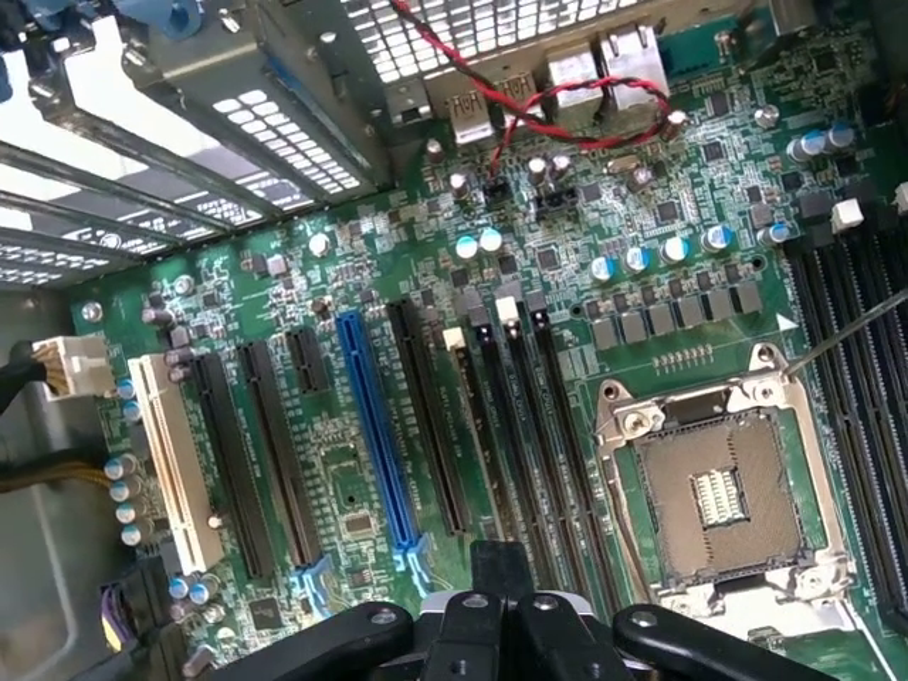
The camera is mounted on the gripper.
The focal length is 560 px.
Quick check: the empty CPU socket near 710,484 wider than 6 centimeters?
No.

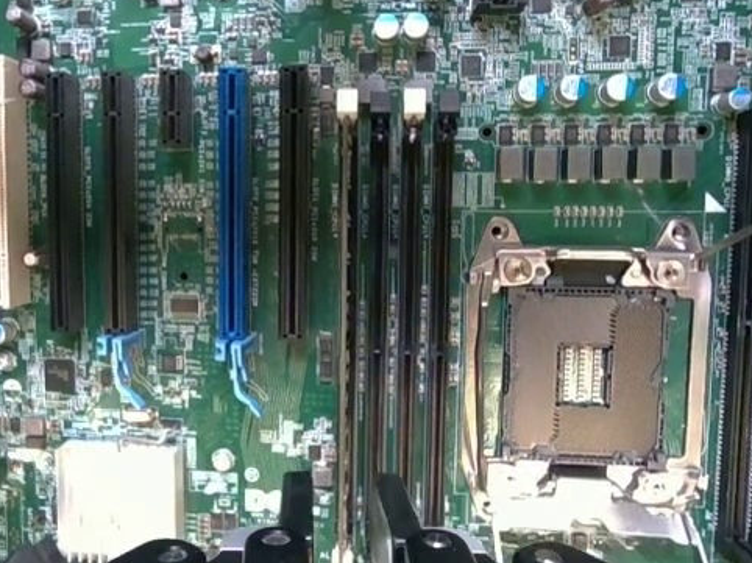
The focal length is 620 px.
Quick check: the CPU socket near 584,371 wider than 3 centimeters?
Yes.

